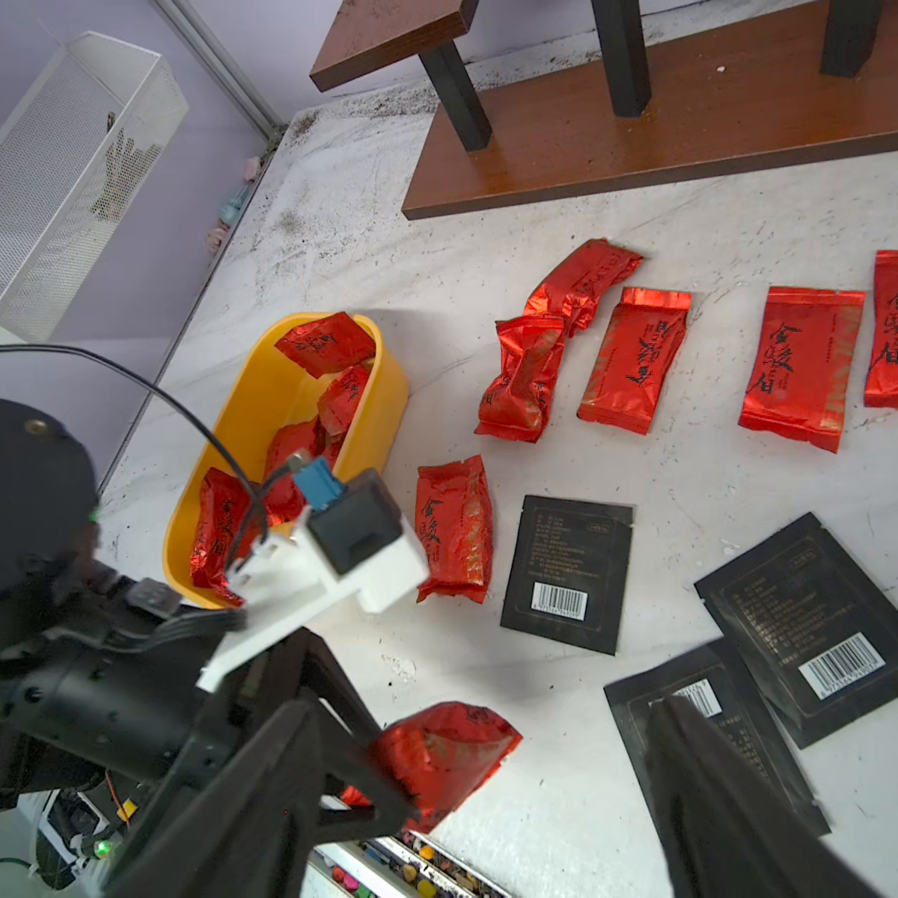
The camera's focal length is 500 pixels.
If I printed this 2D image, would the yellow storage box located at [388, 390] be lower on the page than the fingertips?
no

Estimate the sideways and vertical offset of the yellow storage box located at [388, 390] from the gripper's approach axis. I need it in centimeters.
7.8 to the left, 6.5 down

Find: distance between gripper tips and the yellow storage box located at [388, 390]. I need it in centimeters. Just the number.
34.2

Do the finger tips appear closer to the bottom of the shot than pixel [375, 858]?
no

